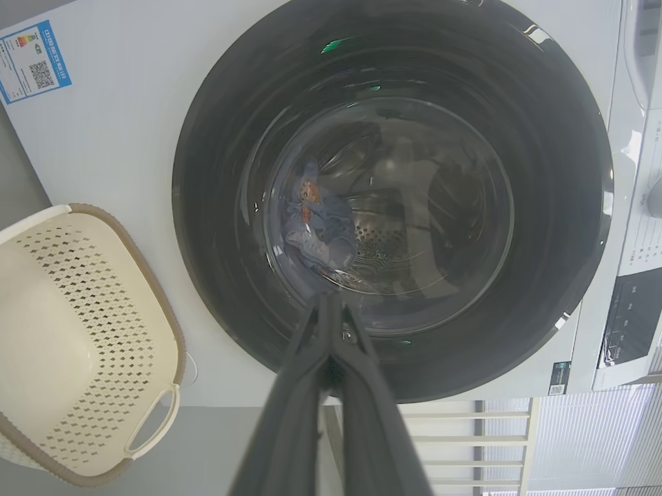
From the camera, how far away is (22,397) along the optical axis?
414 mm

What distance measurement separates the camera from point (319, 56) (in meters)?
0.33

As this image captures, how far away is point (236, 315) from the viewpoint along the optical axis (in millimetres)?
438

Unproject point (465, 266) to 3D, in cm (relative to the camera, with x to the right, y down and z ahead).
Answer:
(17.0, 2.4, 41.9)

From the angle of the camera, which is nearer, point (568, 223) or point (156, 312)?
point (568, 223)

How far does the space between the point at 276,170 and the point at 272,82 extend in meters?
0.10

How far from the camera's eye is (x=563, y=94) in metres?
0.31

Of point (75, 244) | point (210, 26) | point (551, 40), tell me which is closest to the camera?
point (551, 40)

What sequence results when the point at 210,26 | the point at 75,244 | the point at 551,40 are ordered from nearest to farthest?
1. the point at 551,40
2. the point at 210,26
3. the point at 75,244

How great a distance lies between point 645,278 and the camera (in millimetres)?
407

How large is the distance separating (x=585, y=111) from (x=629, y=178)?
11.8cm

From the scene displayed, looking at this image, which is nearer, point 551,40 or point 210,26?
point 551,40

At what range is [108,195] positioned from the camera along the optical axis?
1.466ft

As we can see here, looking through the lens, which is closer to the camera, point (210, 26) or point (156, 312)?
point (210, 26)

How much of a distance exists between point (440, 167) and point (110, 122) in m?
0.40

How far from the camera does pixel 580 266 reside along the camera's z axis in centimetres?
35.2

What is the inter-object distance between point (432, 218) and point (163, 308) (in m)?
0.40

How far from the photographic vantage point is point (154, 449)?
0.61 m

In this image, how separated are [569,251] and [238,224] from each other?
1.224ft

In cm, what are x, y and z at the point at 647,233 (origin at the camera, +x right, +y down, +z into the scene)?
(38.1, -1.8, 38.4)

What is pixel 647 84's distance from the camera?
0.33m

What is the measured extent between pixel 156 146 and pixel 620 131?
0.52 meters

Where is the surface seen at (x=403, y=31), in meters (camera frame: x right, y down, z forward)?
(0.067, -0.201, 0.316)
